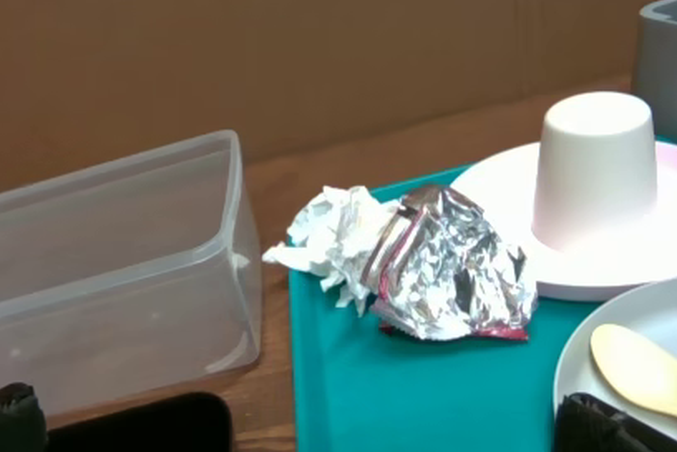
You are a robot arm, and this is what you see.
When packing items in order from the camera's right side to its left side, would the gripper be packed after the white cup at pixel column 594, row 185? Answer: Yes.
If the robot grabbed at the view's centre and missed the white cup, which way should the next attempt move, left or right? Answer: Right.
